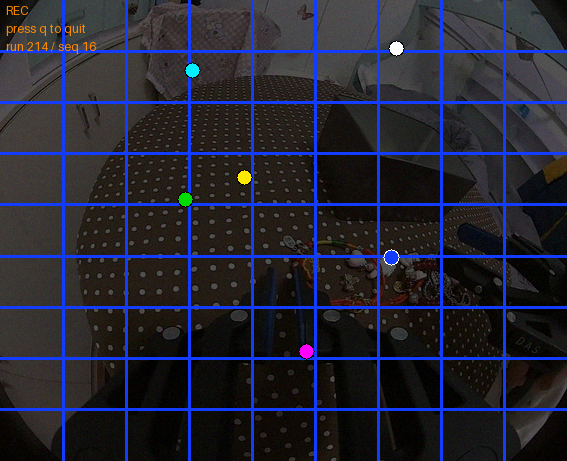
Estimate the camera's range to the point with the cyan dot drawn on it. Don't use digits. seventy-four centimetres
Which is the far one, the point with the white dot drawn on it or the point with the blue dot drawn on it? the point with the white dot drawn on it
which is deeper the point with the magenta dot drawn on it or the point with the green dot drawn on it the point with the green dot drawn on it
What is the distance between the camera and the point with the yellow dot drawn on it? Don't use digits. eighteen centimetres
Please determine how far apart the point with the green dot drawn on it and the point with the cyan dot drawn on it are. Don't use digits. ninety-two centimetres
